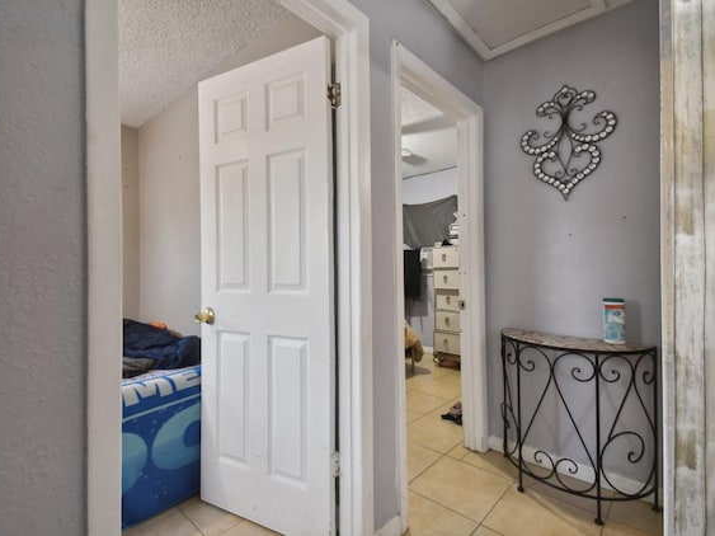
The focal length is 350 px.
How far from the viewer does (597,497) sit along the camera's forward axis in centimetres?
152

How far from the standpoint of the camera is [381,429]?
144 centimetres

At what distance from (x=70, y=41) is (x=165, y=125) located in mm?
2731

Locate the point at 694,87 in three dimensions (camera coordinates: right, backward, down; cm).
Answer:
(77, -76, -42)

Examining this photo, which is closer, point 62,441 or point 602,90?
point 62,441

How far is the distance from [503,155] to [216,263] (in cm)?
177

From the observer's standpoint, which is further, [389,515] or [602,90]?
[602,90]

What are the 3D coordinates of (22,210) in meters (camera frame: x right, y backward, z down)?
(-0.60, -0.65, -0.10)

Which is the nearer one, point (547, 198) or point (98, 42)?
point (98, 42)

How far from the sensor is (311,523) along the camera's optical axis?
1.38 meters

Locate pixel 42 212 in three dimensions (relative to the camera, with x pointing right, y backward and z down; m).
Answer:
(-0.58, -0.67, -0.10)

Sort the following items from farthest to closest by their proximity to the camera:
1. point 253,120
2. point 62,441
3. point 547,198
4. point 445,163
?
1. point 445,163
2. point 547,198
3. point 253,120
4. point 62,441

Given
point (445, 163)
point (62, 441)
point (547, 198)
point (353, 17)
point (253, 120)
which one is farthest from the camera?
point (445, 163)

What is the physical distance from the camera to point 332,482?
4.41 feet

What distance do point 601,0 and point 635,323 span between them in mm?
1614

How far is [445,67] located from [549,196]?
0.92 m

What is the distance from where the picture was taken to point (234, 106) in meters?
1.65

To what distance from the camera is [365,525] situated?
1.30 m

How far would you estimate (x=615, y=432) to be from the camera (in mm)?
1709

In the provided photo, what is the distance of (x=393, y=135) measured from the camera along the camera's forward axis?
1520mm

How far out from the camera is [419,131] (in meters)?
3.32

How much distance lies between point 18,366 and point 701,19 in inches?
61.7

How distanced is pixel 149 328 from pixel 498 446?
2762 mm
